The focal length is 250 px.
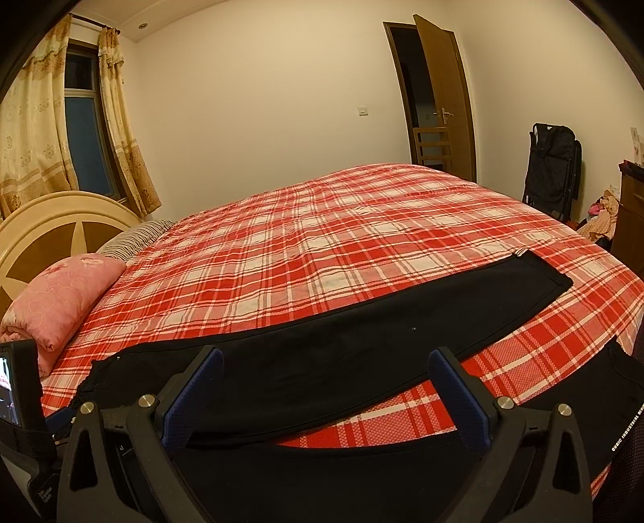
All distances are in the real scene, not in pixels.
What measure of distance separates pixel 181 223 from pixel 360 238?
116.1 cm

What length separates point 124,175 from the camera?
124.1 cm

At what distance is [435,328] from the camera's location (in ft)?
0.937

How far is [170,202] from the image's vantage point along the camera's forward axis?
1.994 metres

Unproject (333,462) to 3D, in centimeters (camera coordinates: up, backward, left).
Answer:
(-16.2, -17.2, -0.8)

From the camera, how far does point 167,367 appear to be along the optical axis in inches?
11.79

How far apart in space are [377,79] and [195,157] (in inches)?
74.08

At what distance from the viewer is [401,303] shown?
34.0 centimetres

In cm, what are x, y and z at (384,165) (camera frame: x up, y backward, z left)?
(64.9, -130.3, -35.1)

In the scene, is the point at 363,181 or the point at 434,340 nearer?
the point at 434,340

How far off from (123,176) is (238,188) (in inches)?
42.77

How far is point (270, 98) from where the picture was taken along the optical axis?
5.753 ft

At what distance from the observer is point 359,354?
0.282 metres

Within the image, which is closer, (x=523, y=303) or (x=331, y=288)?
(x=523, y=303)

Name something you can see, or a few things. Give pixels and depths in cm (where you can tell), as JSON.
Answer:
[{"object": "striped pillow", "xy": [133, 237], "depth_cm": 97.6}, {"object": "black bag", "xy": [555, 169]}, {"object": "open door", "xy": [442, 100], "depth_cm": 164.9}]

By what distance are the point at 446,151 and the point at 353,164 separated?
94.1 centimetres

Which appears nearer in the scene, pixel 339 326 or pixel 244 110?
pixel 339 326

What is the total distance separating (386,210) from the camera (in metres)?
0.676
